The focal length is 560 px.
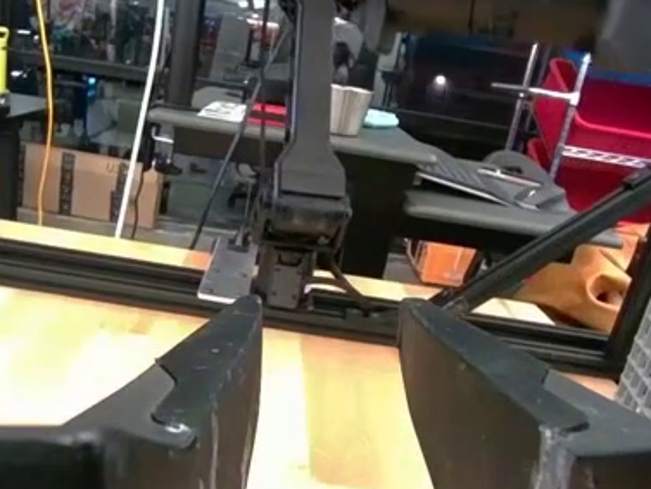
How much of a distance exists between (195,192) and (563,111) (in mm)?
2195

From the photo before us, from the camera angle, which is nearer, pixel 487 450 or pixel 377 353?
pixel 487 450

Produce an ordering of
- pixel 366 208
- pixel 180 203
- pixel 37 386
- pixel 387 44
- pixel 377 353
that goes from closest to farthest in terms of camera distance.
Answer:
1. pixel 387 44
2. pixel 37 386
3. pixel 377 353
4. pixel 366 208
5. pixel 180 203

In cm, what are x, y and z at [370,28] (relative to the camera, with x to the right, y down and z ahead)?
(2.5, -12.6, 32.5)

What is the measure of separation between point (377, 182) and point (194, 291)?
416 mm

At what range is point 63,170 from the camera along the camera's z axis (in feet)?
9.461

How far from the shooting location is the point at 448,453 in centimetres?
8.4

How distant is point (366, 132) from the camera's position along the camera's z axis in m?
1.009

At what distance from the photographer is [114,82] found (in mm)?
3143

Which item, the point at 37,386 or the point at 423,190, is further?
the point at 423,190

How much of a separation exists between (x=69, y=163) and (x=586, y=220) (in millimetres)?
2882

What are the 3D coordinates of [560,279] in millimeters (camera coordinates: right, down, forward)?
(568, 83, 1437)

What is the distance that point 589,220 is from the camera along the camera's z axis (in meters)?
0.546

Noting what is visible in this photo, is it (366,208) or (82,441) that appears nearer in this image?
(82,441)

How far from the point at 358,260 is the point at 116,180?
2380 millimetres

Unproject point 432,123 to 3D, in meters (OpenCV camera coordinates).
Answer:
(0.579, -0.669, 3.135)

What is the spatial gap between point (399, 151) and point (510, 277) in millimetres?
387

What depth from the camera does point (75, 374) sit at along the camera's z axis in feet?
1.367

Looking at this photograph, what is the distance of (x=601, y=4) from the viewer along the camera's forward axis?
27.9cm

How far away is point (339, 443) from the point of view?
414 mm

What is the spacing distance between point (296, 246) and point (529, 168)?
118.5 cm

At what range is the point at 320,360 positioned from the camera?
0.517m

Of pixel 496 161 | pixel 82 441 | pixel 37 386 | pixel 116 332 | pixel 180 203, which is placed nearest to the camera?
pixel 82 441
